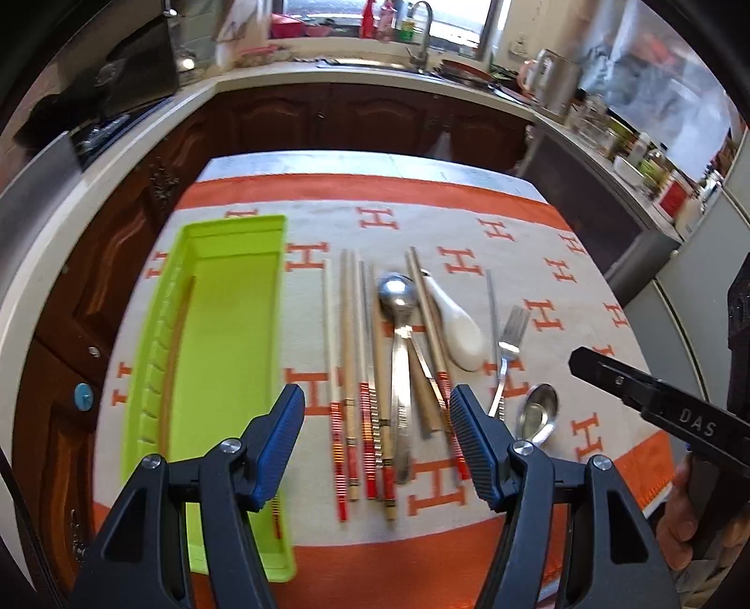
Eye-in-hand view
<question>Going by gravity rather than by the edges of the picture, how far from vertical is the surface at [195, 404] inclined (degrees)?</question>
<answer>89</answer>
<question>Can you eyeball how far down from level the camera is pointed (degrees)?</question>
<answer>53</answer>
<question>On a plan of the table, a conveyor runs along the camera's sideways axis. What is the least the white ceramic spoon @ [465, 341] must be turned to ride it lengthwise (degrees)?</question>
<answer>63</answer>
